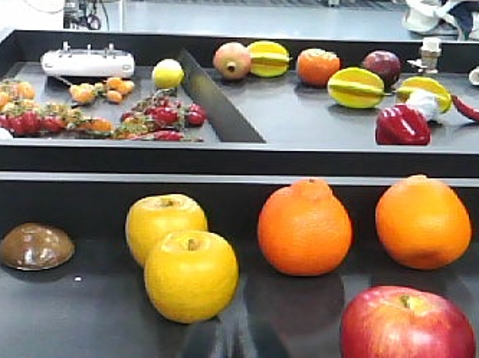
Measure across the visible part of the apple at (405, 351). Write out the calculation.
True size: about 9.2 cm
Edges: (342, 346), (474, 357)
Size in pixels = sqrt((474 - 342)^2 + (357 - 346)^2) = 132 px
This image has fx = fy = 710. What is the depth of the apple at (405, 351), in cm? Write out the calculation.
Depth = focal length * true size / size in pixels = 710 * 9.2 / 132 = 49.5 cm
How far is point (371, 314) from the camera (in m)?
0.519
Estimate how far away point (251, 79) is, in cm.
147.6
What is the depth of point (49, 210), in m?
0.758
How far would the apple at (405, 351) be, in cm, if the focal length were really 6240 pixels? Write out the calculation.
Depth = focal length * true size / size in pixels = 6240 * 9.2 / 132 = 434.9 cm
